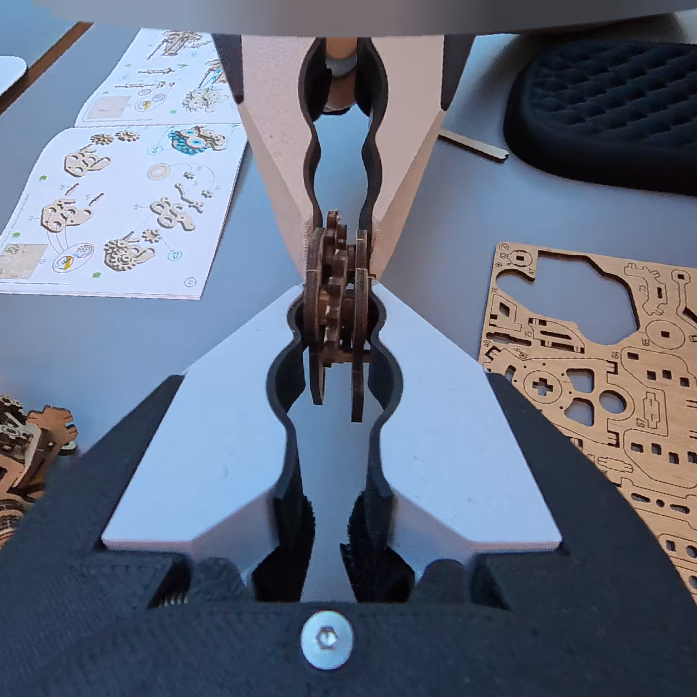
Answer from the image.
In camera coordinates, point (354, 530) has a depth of 0.173 meters.
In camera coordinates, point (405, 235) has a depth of 0.247 meters.
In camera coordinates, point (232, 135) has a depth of 0.296 meters.
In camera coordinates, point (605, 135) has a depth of 0.247 meters.
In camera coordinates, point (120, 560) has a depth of 0.063 meters.
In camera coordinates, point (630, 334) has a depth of 0.207 meters.
